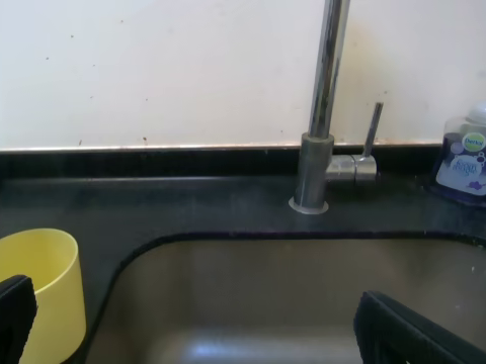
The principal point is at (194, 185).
From the gripper camera's point of view, where exactly is the faucet? Please answer with x, y, z in cm using the axes x right, y down, z forward.
[14.2, -2.0, 37.1]
Using the camera's axis convention (x right, y down, z forward), give the vector in cm that goes from the gripper's fingertips to the soap bottle.
[32.9, -8.0, 28.1]
